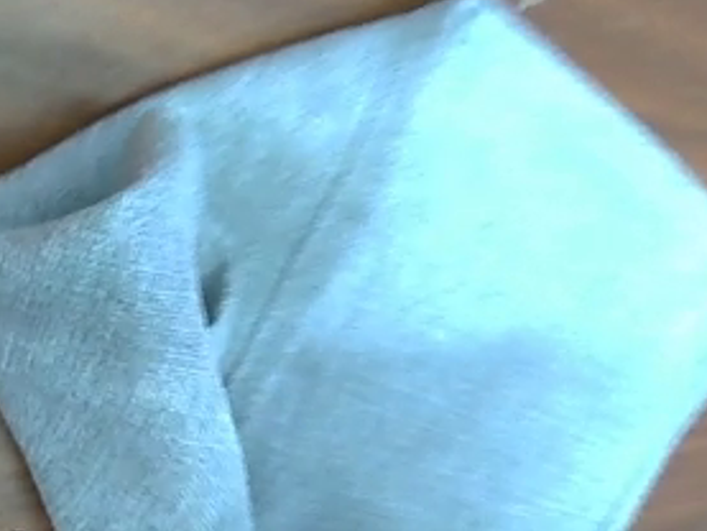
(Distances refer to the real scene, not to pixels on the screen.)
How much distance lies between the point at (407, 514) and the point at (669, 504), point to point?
143 millimetres
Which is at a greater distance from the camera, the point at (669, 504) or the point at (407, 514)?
the point at (669, 504)
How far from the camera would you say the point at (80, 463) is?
209 millimetres
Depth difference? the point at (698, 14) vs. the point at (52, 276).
127 millimetres
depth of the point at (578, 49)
289 millimetres
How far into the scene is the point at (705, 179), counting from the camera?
342 millimetres
